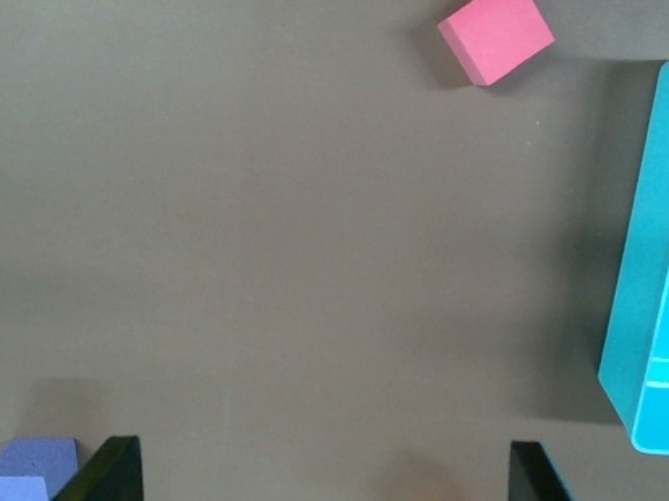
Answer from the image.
The spot at 122,105 and the spot at 322,459 differ in depth, and the closer of them is the spot at 122,105.
The spot at 265,201 is at a depth of 21.7 inches.
Along the camera's viewing axis, the spot at 225,246 is 22.2 inches out.
In this image, the depth of the spot at 343,115 is roughly 20.8 inches.
Taking depth into account, the spot at 430,67 and the spot at 65,467 are 19.5 inches apart.
